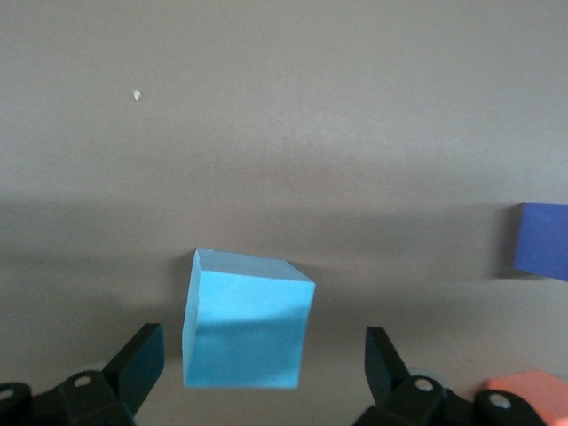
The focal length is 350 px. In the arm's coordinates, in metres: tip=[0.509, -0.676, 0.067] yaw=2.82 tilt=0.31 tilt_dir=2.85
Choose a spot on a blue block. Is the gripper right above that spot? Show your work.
Blue block: pixel (249, 320)
Going straight down, the gripper lands at: (265, 346)
Error right in the picture ≈ -0.008 m
Error up in the picture ≈ 0.015 m
Picture right, in the arm's axes = (cos(yaw), sin(yaw)) = (cos(2.82), sin(2.82)) = (-0.949, 0.316)
Picture up, in the arm's axes = (-sin(yaw), cos(yaw)) = (-0.316, -0.949)
Move = error right × picture right + error up × picture up = -0.008 × (-0.949, 0.316) + 0.015 × (-0.316, -0.949) = (0.003, -0.017) m
New position = tip + move = (0.509, -0.676) + (0.003, -0.017) = (0.512, -0.693) m
Distance to move = √(0.003² + (-0.017)²) = 0.017 m
Lined up (within 0.02 m)? 0.017 < 0.02, so yes
